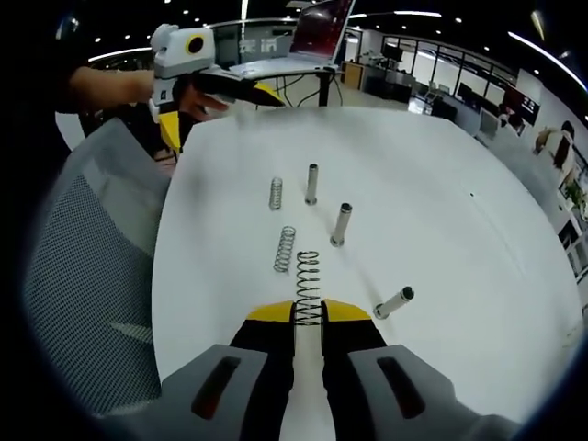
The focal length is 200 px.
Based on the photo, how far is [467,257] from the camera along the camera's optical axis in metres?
0.21

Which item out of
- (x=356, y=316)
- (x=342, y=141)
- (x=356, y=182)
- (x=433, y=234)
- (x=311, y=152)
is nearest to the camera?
(x=356, y=316)

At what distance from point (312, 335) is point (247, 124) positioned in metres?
0.50

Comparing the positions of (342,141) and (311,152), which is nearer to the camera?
(311,152)

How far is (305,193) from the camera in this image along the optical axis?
0.927 feet

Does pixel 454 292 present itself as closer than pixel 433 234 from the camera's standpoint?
Yes

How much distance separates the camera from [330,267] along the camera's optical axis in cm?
20.4

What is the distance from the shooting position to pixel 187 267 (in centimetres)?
19.4

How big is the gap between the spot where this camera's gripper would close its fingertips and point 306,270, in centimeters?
7.2

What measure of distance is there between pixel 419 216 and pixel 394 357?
0.26 metres

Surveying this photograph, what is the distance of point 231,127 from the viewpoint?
456 millimetres

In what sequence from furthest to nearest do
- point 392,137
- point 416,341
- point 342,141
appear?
1. point 392,137
2. point 342,141
3. point 416,341

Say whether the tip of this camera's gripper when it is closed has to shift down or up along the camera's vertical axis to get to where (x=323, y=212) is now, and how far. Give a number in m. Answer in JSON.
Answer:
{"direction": "up", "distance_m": 0.066}

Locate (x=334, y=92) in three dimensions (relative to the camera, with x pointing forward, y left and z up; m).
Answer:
(3.530, -0.715, 2.652)

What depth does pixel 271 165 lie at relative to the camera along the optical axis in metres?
0.33

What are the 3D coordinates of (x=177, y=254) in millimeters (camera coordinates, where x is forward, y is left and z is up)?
(203, 153, -48)

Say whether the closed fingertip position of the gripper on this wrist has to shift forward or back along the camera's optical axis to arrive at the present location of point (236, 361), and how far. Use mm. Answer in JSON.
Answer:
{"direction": "back", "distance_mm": 75}

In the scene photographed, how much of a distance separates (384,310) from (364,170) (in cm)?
24.7

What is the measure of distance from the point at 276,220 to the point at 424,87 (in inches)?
230.16

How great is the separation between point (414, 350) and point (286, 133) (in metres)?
0.46

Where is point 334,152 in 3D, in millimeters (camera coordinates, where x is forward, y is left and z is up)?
(366, -66, 124)

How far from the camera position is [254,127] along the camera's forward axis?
0.45 meters

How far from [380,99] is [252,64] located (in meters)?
4.40

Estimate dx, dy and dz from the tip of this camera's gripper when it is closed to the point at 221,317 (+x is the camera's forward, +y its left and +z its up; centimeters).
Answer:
(3.5, 8.2, -3.7)

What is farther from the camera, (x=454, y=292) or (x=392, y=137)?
(x=392, y=137)

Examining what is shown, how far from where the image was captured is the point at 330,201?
0.27 meters

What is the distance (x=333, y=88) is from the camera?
3.76m
